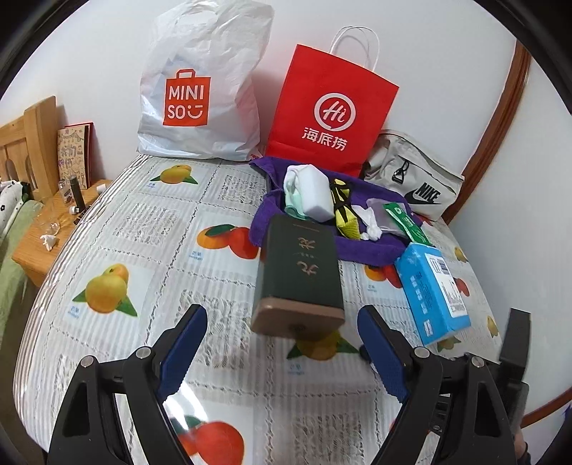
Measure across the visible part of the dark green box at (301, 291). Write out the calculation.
Real span ≈ 12.9 cm
Endpoints: (295, 338), (311, 222)
Span in pixels = sqrt((311 - 295)^2 + (338 - 222)^2) = 117 px
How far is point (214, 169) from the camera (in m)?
0.38
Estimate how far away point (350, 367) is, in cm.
21.0
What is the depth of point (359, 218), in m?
0.40
